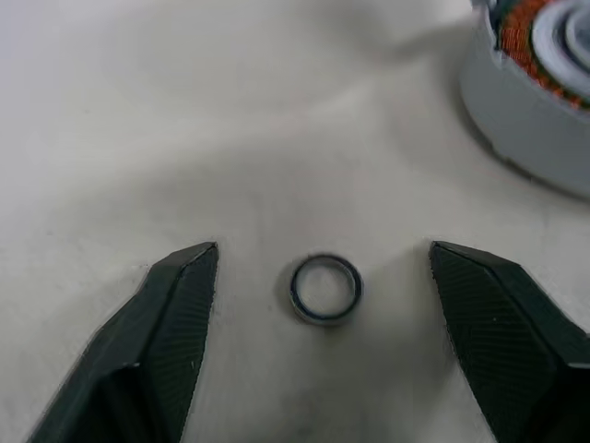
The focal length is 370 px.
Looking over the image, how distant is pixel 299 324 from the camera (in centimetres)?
9.4

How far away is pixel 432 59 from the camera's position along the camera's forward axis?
13.7cm

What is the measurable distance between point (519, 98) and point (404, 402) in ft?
0.299

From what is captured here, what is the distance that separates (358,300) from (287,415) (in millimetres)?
33

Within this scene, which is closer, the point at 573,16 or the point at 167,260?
the point at 167,260

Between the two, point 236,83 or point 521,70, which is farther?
point 236,83

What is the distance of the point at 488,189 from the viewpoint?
0.366ft

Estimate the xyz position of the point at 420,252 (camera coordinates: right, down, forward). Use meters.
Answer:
(0.035, 0.008, 0.102)

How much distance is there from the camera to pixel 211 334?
9.2 cm

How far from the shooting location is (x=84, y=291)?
0.324 feet

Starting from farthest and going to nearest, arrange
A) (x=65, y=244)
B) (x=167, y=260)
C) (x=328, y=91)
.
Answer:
(x=328, y=91) → (x=65, y=244) → (x=167, y=260)

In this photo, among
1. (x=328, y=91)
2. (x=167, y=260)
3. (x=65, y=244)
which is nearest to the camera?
(x=167, y=260)

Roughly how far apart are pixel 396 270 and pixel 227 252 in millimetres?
47

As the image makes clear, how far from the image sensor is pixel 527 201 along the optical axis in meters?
0.110

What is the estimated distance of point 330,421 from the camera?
0.083 meters

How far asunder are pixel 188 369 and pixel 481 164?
0.341 feet

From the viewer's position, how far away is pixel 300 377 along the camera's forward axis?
8.8 cm

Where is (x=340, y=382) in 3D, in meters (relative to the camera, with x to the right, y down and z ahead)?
(0.011, 0.038, 0.087)

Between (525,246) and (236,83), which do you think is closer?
(525,246)

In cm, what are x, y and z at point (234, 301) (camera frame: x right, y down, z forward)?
(-1.6, 2.1, 9.7)

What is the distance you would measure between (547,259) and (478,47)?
7.0cm

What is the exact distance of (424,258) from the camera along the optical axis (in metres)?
0.101

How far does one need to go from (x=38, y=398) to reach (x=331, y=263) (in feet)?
0.258
